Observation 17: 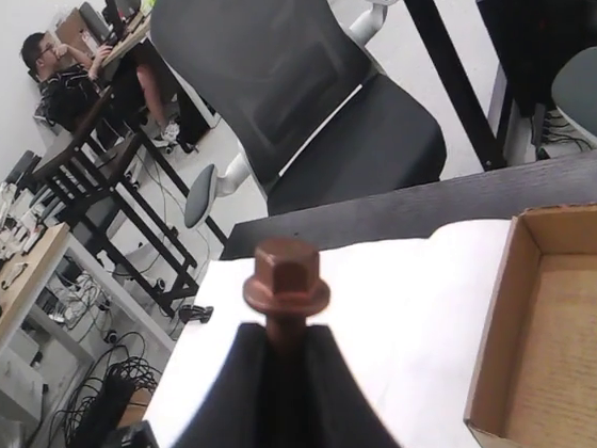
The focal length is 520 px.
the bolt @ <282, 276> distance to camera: 97 millimeters
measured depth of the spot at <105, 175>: 1777 millimeters
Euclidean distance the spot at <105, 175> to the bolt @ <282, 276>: 1804 millimeters
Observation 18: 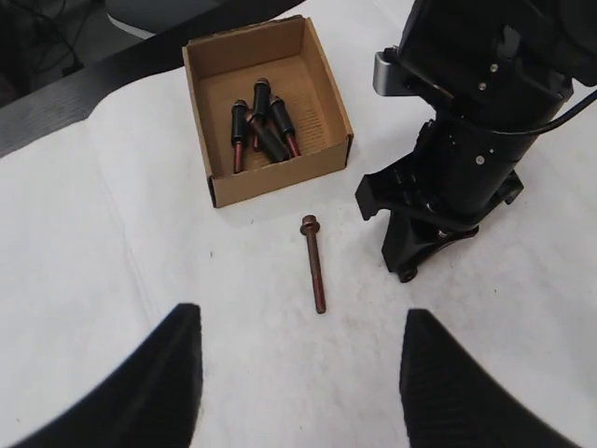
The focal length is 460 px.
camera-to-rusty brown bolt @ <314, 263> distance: 376 millimeters
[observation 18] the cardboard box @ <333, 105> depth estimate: 425 millimeters
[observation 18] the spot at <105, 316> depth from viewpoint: 369 millimeters
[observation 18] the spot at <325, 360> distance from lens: 351 millimeters
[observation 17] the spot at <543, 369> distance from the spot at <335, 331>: 191 millimeters
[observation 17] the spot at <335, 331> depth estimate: 513 millimeters
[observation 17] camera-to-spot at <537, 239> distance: 411 millimeters
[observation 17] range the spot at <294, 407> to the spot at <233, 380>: 14 millimeters
